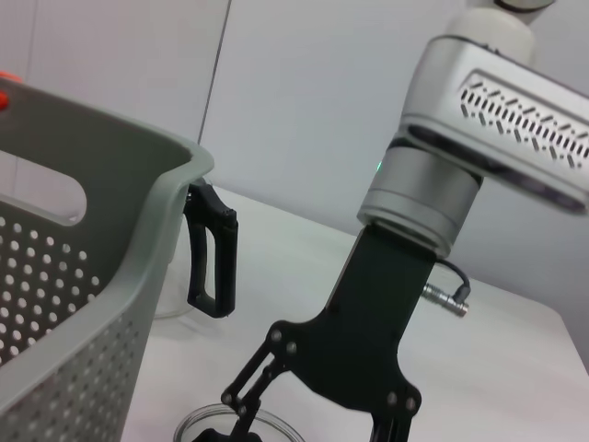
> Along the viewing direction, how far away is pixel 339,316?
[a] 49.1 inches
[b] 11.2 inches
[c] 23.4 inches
b
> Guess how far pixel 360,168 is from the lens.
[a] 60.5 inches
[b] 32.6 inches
b
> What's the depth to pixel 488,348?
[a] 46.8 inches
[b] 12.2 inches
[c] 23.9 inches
c
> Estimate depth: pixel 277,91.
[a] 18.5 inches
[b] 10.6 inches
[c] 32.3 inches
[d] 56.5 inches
c
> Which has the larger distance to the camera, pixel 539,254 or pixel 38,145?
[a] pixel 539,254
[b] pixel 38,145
a
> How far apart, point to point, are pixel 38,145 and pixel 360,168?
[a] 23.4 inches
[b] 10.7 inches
a
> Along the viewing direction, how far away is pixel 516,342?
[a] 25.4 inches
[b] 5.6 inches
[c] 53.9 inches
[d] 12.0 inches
a
